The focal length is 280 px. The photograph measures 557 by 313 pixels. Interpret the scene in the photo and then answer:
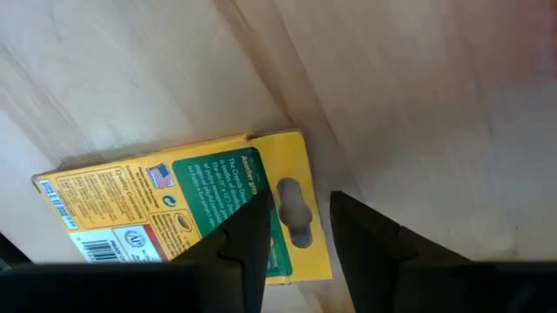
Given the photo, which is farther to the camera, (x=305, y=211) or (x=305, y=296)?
(x=305, y=296)

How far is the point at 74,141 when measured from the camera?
0.118 m

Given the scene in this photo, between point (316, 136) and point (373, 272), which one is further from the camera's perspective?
point (316, 136)

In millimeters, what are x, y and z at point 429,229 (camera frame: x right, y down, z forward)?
(61, 30, 112)

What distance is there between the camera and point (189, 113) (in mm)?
105

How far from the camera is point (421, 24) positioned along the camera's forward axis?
0.082m

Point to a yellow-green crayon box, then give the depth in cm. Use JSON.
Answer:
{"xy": [174, 216], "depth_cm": 12.1}

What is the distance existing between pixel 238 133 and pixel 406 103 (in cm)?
5.9

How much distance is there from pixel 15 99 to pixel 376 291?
0.486ft

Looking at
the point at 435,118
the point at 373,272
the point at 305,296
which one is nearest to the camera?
the point at 373,272

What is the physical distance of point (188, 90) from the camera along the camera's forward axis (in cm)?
10.1

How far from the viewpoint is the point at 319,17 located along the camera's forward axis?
0.085 meters

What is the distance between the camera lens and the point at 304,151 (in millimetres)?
103

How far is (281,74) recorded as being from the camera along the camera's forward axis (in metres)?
0.094

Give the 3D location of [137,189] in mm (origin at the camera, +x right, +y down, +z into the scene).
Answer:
(-58, 14, 117)

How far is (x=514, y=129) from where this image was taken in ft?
0.299

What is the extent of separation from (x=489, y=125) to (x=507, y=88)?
1.2cm

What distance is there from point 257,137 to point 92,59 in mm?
65
